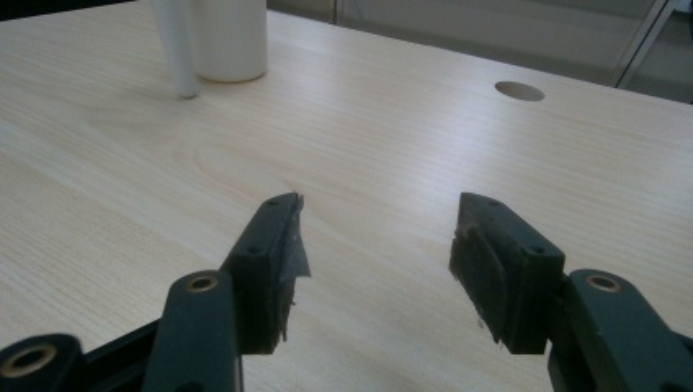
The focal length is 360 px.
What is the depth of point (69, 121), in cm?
25.0
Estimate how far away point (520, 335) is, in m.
0.075
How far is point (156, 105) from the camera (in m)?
0.278
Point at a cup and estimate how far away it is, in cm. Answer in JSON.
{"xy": [213, 30], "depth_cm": 28.5}
